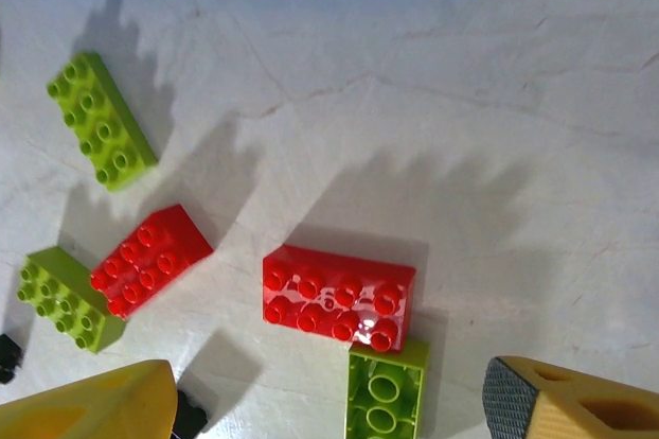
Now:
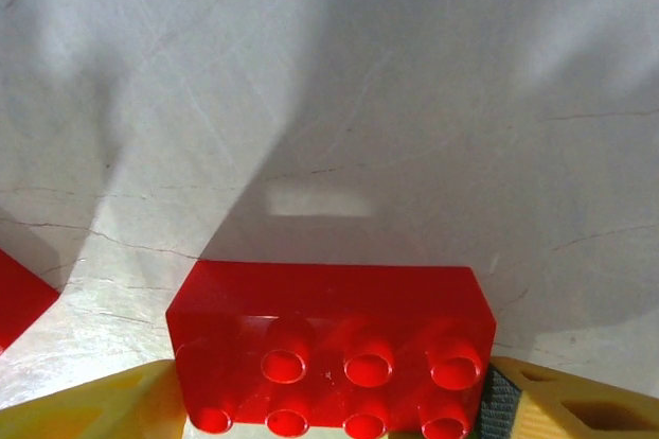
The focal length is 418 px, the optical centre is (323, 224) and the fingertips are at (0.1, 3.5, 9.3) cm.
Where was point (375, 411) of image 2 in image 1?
[347, 324]
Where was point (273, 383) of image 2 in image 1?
[303, 301]
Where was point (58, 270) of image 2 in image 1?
[216, 239]
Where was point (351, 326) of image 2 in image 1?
[340, 276]
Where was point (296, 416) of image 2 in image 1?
[311, 320]
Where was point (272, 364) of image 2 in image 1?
[304, 288]
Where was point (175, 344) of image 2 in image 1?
[264, 273]
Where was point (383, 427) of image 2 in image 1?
[350, 334]
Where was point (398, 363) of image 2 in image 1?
[360, 298]
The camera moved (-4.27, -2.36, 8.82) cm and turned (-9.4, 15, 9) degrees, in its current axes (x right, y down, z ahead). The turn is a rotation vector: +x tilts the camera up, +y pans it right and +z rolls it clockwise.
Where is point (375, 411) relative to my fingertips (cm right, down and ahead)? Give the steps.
Same point in image 1: (347, 324)
Lens distortion: small
With the camera's turn undone = (347, 324) rotated by (9.4, -15, -9) degrees = (247, 258)
Disparity in y = 258 - 411 = -153 px
Pixels from centre = 258 - 224 = 34 px
Depth = (focal length * move down - pixels from centre * move ahead) / disparity = (418 * (-2.36) - 34 * 8.82) / (-153) = (-986.48 - 299.88) / (-153) = -1286.36 / (-153) = 8.4 cm
Right of the camera = (x - centre x) * depth / focal length = (375 - 323) * 8.4 / 418 = 1.0 cm
Down from the camera = (y - centre y) * depth / focal length = (411 - 224) * 8.4 / 418 = 3.8 cm
From the fingertips = (right, down, depth) - fingertips = (1.0, 3.8, 8.4) - (0.1, 3.5, 9.3) = (0.9, 0.3, -0.9) cm
Would the fingertips close on that exact spot? yes
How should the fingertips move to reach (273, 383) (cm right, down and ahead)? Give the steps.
Same point in image 1: (303, 301)
Lens distortion: small
With the camera's turn undone = (303, 301) rotated by (9.4, -15, -9) degrees = (198, 244)
Disparity in y = 244 - 383 = -139 px
Pixels from centre = 244 - 224 = 20 px
Depth = (focal length * move down - pixels from centre * move ahead) / disparity = (418 * (-2.36) - 20 * 8.82) / (-139) = (-986.48 - 176.4) / (-139) = -1162.88 / (-139) = 8.4 cm
Right of the camera = (x - centre x) * depth / focal length = (273 - 323) * 8.4 / 418 = -1.0 cm
Down from the camera = (y - centre y) * depth / focal length = (383 - 224) * 8.4 / 418 = 3.2 cm
From the fingertips = (right, down, depth) - fingertips = (-1.0, 3.2, 8.4) - (0.1, 3.5, 9.3) = (-1.1, -0.3, -0.9) cm
Would the fingertips close on that exact spot? yes
